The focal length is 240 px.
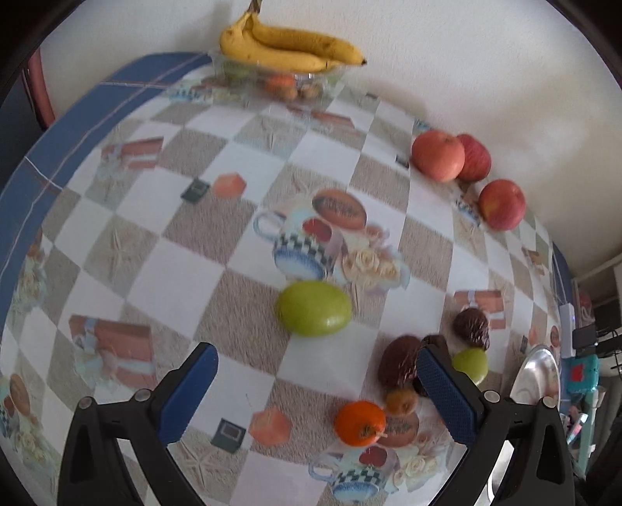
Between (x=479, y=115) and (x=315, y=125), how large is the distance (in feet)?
1.005

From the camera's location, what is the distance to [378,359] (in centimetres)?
18.3

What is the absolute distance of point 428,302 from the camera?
0.695 feet

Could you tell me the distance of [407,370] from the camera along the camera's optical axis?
0.519 feet

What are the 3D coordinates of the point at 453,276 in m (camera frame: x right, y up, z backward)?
(0.149, -0.003, -0.227)

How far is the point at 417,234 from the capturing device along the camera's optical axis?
0.230 m

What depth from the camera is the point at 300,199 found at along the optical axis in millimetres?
211

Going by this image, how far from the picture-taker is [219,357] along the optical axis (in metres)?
0.154

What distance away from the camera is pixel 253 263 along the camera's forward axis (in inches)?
7.22

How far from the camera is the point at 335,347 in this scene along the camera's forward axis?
0.178m

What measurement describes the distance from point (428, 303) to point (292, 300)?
0.140 m

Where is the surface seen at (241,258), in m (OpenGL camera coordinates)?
(-0.058, 0.012, -0.182)

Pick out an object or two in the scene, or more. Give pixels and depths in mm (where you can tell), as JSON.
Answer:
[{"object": "round green fruit", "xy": [313, 308], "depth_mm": 148}, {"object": "clear tray", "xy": [311, 80]}]

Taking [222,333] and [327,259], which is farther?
[327,259]

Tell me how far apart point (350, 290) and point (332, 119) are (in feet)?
0.763

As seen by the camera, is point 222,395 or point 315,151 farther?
point 315,151

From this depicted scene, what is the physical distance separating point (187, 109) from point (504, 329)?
49.2 cm

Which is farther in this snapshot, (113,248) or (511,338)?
(511,338)
